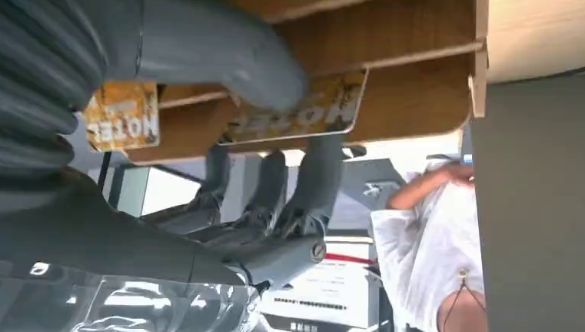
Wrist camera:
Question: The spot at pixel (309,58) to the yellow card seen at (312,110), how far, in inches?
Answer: 1.0 inches

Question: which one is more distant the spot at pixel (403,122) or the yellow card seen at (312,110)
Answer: the spot at pixel (403,122)

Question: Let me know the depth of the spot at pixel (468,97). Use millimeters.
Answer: 132 millimeters

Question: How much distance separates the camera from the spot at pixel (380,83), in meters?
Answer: 0.149 meters

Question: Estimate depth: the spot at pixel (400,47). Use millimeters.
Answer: 115 millimeters

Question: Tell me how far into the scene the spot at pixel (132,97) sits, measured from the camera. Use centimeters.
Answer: 16.3 centimeters

